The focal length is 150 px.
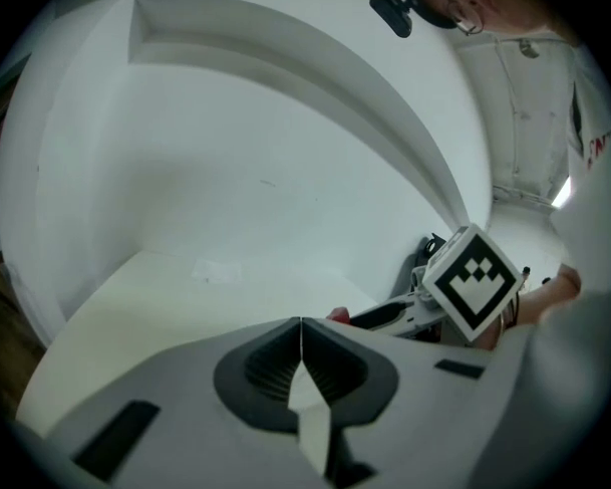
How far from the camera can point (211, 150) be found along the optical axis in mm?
295

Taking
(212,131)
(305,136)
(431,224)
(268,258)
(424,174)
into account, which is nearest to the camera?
(212,131)

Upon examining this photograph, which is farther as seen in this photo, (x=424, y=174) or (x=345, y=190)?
(x=424, y=174)

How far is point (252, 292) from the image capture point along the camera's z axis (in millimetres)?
347

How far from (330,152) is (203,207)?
0.391 metres

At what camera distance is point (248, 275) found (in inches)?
15.88

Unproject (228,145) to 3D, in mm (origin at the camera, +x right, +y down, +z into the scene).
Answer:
(-187, -243, 307)

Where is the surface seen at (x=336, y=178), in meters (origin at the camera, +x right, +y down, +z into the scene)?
(0.099, -0.211, 0.455)

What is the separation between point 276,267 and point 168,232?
340 mm

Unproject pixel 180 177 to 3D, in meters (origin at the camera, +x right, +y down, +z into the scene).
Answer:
(-0.304, -0.164, 0.288)

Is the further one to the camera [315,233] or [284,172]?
[315,233]

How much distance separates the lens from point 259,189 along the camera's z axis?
0.382m

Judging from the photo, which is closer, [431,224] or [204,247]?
[204,247]

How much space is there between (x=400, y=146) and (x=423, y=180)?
274mm

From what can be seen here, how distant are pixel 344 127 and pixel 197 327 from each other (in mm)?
617

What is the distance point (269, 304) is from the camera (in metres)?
0.332

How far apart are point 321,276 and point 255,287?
27.5cm

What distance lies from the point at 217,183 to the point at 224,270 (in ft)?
0.754

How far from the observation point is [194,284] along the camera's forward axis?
28.7 cm

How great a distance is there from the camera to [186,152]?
27.2 centimetres

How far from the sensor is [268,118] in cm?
31.5

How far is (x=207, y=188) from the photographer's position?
328 mm

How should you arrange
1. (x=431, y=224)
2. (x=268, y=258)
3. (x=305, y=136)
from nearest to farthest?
(x=305, y=136), (x=268, y=258), (x=431, y=224)
